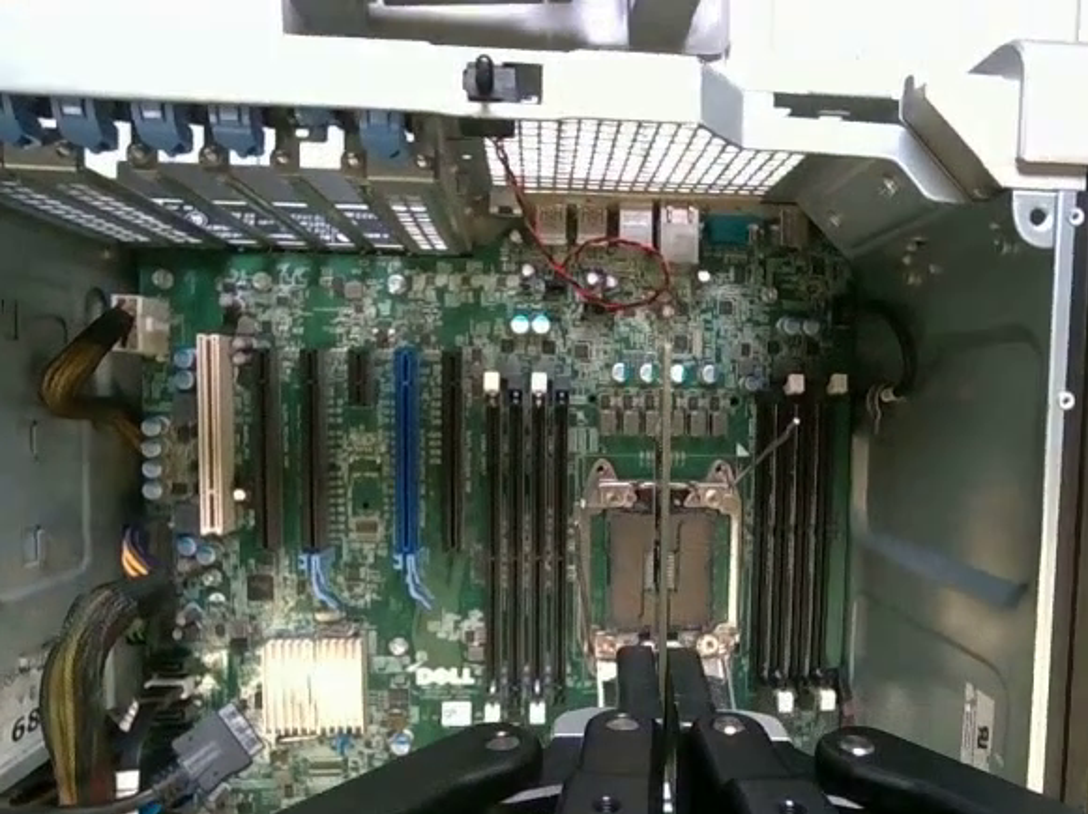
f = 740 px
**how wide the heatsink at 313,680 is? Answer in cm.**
4.7

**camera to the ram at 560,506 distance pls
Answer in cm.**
33.8

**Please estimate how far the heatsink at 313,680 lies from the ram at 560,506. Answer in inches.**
5.4

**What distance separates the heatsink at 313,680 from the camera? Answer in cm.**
33.0

